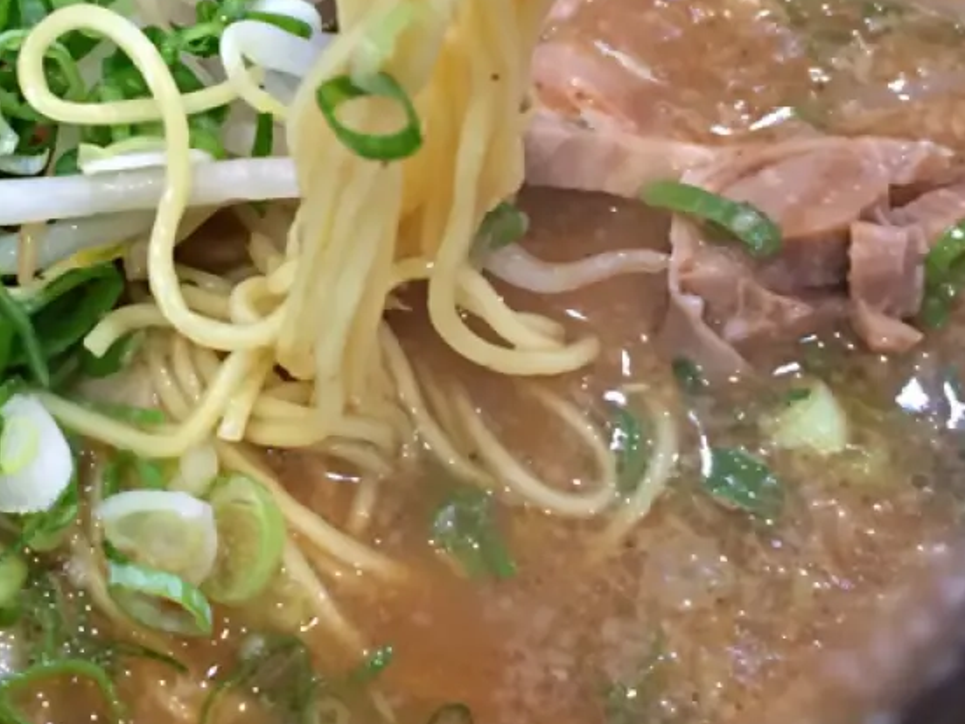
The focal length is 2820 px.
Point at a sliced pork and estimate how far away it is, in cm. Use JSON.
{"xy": [815, 219], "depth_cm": 32.6}
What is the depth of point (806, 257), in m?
0.326
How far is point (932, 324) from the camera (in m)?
0.331
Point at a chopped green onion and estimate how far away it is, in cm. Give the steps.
Position in the image: (717, 215)
Opposite edges: (644, 186), (784, 243)
Size in the image = sqrt((784 - 644)^2 + (243 - 186)^2) = 151 px
True size: about 1.8 cm
Depth = focal length * true size / size in the image = 2820 * 1.8 / 151 = 33.6 cm
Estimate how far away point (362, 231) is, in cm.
30.6
